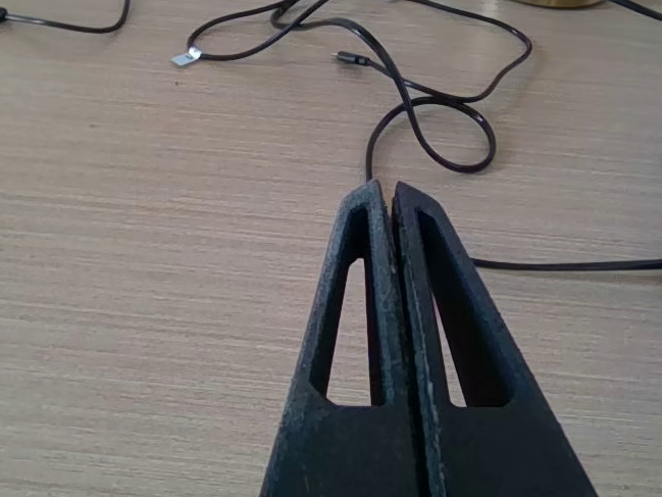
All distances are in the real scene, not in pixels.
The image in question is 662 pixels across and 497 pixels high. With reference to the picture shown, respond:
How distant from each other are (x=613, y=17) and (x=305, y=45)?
0.26 metres

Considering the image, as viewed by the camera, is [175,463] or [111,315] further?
[111,315]

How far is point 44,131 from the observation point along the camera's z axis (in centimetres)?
38.8

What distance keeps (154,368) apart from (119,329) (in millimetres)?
28

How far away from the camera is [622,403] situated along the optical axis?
0.30 metres

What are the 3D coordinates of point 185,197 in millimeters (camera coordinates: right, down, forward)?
(-80, -28, 361)

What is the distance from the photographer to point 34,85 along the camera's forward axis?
416mm

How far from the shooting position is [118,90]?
41.8 centimetres

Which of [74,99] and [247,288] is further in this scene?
[74,99]

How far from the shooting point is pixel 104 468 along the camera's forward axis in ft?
0.85

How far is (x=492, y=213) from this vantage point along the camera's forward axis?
14.66 inches

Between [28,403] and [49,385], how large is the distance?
0.01 m

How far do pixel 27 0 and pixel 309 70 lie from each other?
0.22 m

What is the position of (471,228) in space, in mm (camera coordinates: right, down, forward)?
(77, -11, 364)

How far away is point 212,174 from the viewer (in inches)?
14.69

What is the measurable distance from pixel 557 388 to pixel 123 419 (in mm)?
190

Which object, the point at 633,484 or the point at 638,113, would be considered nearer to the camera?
the point at 633,484

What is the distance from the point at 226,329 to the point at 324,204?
0.313 ft

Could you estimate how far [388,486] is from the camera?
0.07 metres

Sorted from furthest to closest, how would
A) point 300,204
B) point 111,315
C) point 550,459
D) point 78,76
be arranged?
point 78,76
point 300,204
point 111,315
point 550,459

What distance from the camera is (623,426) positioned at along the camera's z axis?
0.953 ft

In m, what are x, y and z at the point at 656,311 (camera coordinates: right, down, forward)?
(0.165, 0.032, 0.335)

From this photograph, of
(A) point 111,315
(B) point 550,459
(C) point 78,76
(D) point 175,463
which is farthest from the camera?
(C) point 78,76
